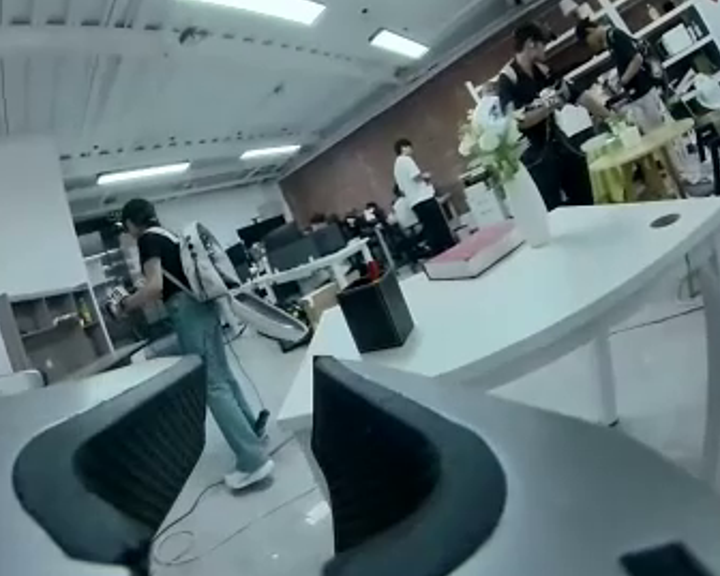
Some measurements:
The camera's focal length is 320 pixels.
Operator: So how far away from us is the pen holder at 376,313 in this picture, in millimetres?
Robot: 588 millimetres
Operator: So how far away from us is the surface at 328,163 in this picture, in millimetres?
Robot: 4998 millimetres
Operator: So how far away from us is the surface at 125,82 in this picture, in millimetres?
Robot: 1843 millimetres
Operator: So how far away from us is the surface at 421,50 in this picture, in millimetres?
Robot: 3354 millimetres
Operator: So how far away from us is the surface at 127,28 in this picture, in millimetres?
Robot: 1341 millimetres
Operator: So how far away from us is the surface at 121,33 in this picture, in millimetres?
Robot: 1304 millimetres
